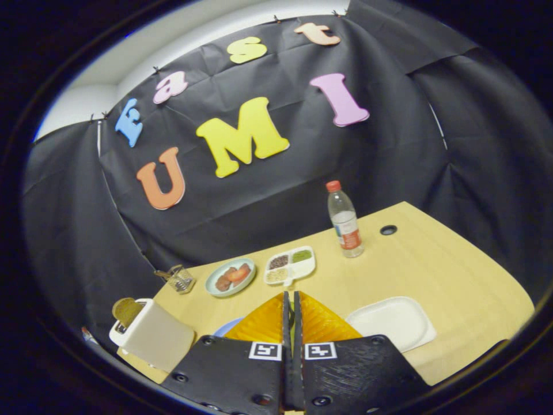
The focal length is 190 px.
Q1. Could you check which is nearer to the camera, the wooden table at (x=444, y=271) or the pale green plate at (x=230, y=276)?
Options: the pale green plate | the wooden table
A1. the wooden table

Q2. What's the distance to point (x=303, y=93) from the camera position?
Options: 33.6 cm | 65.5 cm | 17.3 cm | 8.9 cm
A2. 65.5 cm

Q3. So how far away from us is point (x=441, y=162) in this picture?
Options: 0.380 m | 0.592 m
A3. 0.592 m

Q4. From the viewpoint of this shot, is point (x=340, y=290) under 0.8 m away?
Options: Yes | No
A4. Yes

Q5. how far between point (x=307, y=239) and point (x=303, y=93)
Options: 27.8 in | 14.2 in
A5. 27.8 in

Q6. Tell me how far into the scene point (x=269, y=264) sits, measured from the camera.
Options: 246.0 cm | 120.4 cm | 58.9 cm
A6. 58.9 cm

